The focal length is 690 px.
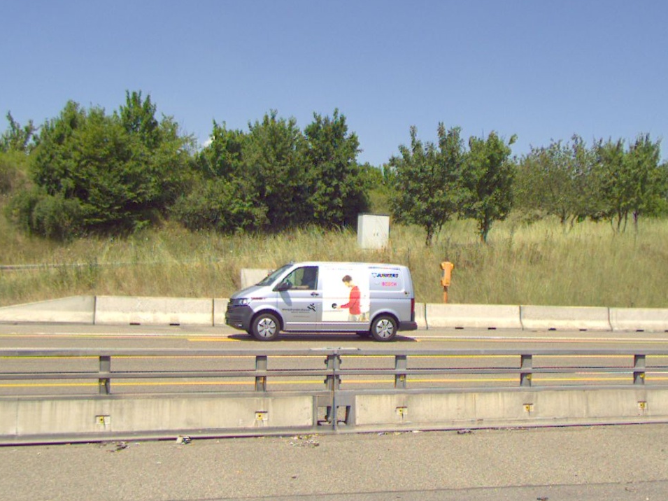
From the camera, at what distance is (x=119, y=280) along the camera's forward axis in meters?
24.3

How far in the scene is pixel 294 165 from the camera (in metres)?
45.0

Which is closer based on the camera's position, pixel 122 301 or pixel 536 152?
pixel 122 301

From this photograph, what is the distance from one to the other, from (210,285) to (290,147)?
817 inches

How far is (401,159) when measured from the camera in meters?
32.2

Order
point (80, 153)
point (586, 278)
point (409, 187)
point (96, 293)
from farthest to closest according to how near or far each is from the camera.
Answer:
point (80, 153)
point (409, 187)
point (586, 278)
point (96, 293)

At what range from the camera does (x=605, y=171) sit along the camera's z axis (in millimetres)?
37419

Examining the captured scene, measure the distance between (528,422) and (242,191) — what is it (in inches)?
1441

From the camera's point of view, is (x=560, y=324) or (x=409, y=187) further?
(x=409, y=187)

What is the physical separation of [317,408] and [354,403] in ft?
1.35

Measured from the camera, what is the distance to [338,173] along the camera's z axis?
48584mm

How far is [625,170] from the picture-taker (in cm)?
3556

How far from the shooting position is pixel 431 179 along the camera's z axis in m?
31.9

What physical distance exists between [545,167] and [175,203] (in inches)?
831

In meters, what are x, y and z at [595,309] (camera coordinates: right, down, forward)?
(9.31, 2.04, 24.79)

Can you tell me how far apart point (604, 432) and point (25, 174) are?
36771 millimetres

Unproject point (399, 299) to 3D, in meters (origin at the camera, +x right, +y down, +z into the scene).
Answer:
(1.62, 1.20, 17.43)

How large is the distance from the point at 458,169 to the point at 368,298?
1517cm

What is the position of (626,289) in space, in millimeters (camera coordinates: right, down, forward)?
(12020, 1567, 28687)

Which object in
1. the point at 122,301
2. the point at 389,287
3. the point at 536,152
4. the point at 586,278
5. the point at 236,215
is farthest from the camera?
the point at 236,215

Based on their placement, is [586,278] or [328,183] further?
[328,183]

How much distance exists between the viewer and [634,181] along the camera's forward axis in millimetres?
35550

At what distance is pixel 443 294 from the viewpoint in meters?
17.8
